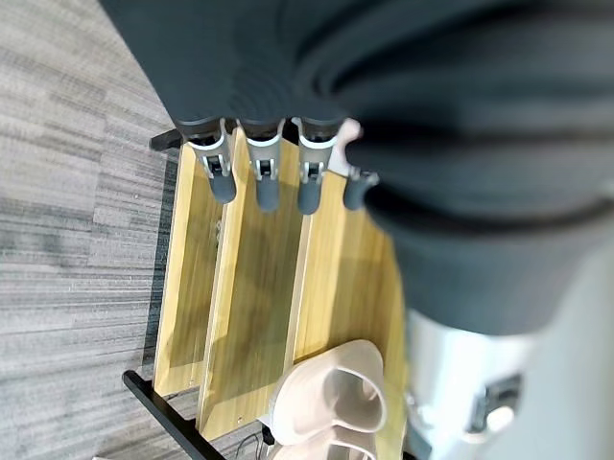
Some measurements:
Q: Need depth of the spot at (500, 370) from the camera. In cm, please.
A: 6.2 centimetres
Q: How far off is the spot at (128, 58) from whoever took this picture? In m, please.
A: 0.619 metres
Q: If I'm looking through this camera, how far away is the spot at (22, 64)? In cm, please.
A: 49.8 centimetres
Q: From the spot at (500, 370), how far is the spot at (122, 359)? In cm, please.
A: 80.1 centimetres
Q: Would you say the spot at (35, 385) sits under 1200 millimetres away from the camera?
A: Yes
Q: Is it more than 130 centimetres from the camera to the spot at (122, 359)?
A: No
